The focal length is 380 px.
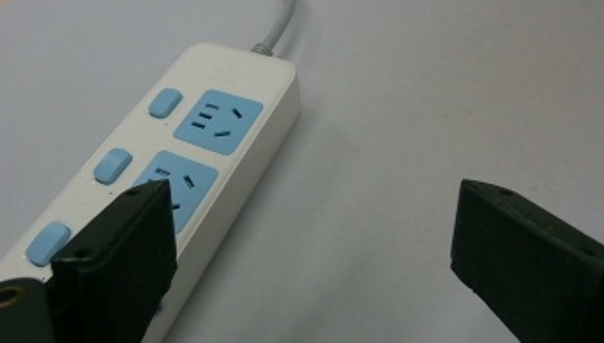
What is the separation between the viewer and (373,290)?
164 mm

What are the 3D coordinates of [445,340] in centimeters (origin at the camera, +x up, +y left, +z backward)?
(-6.6, -5.6, -15.1)

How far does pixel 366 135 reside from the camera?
21.2cm

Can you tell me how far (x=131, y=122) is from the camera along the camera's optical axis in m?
0.192

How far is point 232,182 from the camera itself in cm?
17.1

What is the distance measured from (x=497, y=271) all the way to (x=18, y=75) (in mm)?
326

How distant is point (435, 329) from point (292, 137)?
118 millimetres

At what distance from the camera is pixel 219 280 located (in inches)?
6.75

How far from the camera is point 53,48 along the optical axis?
0.938 ft

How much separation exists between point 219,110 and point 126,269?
12.8 cm

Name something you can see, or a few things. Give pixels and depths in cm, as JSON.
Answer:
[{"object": "switch", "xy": [48, 243], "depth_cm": 15.5}]

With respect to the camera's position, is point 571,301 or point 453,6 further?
point 453,6

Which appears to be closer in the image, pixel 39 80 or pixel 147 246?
pixel 147 246

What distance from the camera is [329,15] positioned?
27.7 centimetres

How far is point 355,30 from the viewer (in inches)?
10.39

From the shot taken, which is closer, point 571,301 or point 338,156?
point 571,301

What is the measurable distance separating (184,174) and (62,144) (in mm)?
112

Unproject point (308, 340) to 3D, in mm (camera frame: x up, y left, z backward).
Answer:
(-68, -2, -155)
